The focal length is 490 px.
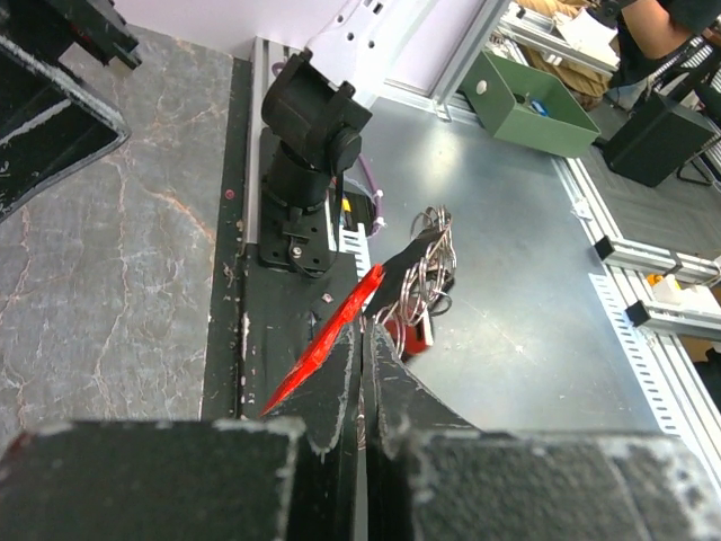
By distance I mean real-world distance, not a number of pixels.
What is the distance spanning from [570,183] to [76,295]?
73.4 cm

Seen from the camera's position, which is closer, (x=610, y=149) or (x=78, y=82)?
(x=78, y=82)

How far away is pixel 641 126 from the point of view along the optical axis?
9.212 ft

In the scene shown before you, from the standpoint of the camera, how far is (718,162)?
11.764ft

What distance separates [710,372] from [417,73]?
2.116 feet

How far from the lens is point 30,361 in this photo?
0.33m

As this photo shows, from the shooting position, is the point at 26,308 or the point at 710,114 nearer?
the point at 26,308

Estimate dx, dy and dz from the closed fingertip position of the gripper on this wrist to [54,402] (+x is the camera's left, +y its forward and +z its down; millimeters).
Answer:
(204, 175, 69)

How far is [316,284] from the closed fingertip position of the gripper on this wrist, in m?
0.32

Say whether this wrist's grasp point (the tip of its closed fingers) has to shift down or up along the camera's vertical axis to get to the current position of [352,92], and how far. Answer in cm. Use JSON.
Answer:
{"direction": "up", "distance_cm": 16.3}

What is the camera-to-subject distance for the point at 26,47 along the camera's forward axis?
0.517 feet

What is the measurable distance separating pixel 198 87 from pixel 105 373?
37.0 centimetres

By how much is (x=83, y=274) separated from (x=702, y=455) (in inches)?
25.91

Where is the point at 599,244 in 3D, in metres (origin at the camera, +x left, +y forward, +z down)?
(-0.350, 0.703, -0.039)

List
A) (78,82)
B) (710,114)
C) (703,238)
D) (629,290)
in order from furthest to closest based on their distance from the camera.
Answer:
(710,114), (703,238), (629,290), (78,82)

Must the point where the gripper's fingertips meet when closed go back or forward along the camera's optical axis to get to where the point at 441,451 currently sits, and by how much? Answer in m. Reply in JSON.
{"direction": "back", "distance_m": 0.117}

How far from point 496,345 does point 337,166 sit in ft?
0.83

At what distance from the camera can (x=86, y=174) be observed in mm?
442

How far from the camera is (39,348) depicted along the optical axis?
0.34 m

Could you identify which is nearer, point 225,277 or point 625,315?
point 225,277

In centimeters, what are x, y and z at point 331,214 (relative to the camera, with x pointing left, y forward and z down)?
(3.1, 52.4, -6.0)

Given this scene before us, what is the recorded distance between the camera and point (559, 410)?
493 millimetres

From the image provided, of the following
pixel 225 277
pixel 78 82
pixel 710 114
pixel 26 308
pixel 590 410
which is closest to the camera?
pixel 78 82

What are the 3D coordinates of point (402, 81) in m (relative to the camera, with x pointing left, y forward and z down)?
(-0.067, 0.767, -0.299)

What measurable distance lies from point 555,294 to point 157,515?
2.073 feet

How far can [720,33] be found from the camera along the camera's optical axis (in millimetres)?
2592

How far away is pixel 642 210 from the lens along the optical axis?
109.50 inches
